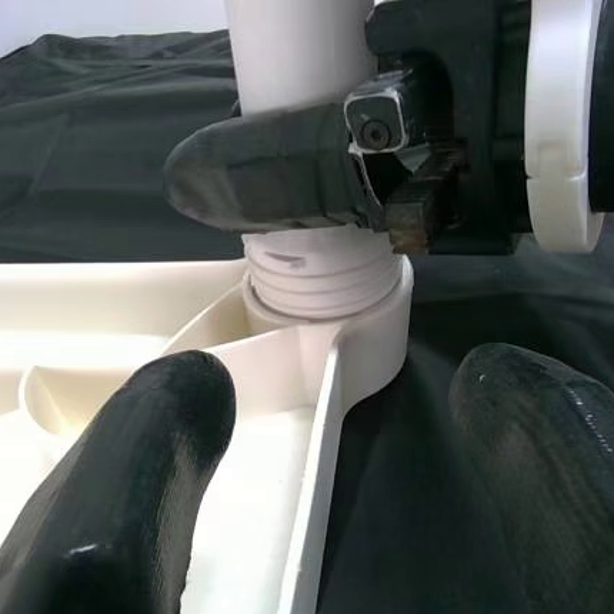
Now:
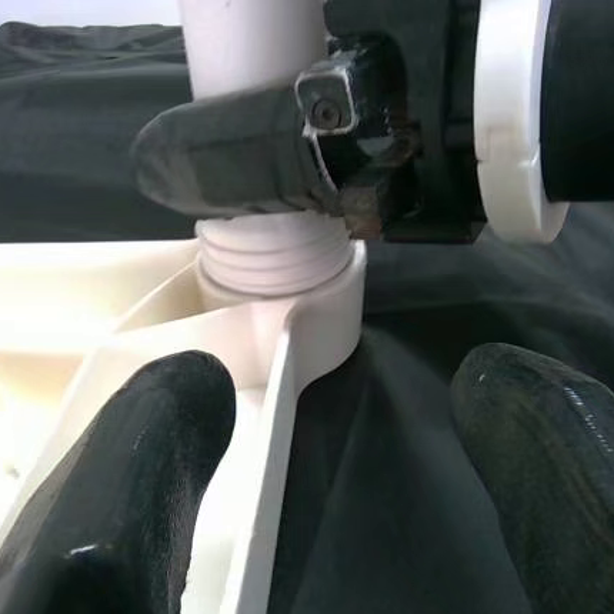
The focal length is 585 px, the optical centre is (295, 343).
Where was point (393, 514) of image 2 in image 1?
[440, 531]
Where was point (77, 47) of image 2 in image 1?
[111, 57]
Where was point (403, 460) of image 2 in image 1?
[448, 478]
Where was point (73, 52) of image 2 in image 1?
[110, 62]
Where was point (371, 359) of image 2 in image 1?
[414, 376]
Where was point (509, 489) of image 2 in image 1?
on the gripper
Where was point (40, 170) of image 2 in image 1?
[86, 187]
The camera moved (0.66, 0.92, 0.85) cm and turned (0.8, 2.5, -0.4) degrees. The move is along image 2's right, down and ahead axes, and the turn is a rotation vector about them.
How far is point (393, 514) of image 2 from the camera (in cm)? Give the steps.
Match in image 1: (440, 531)
Lens distortion: small
Without the rotation = (440, 531) rotated by (-0.8, -2.5, 0.4) degrees = (412, 539)
Parallax in y = 539 - 514 = 25 px
Pixels from centre = 539 - 343 = 196 px
Depth = (focal length * move down - pixels from centre * move ahead) / parallax = (585 * 0.92 - 196 * 0.85) / 25 = (538.2 - 166.6) / 25 = 371.6 / 25 = 14.9 cm
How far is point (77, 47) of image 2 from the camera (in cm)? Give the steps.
Match in image 1: (111, 57)
Lens distortion: small
Without the rotation = (111, 57) rotated by (-0.8, -2.5, 0.4) degrees = (86, 62)
Parallax in y = 62 - 47 = 15 px
Pixels from centre = 62 - 343 = -281 px
Depth = (focal length * move down - pixels from centre * move ahead) / parallax = (585 * 0.92 - (-281) * 0.85) / 15 = (538.2 - (-238.85)) / 15 = 777.05 / 15 = 51.8 cm
